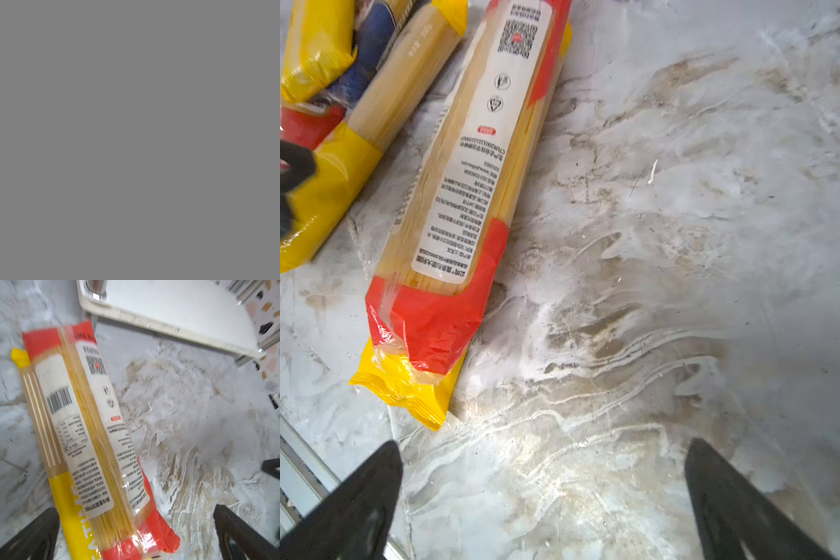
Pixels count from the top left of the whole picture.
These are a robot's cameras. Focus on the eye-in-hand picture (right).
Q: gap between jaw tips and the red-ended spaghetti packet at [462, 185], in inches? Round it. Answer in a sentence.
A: The distance from the fingertips to the red-ended spaghetti packet at [462, 185] is 6 inches.
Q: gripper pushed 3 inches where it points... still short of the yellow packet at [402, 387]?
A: Yes
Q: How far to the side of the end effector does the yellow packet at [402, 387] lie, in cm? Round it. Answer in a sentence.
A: The horizontal offset in the image from the tool tip to the yellow packet at [402, 387] is 10 centimetres to the left.
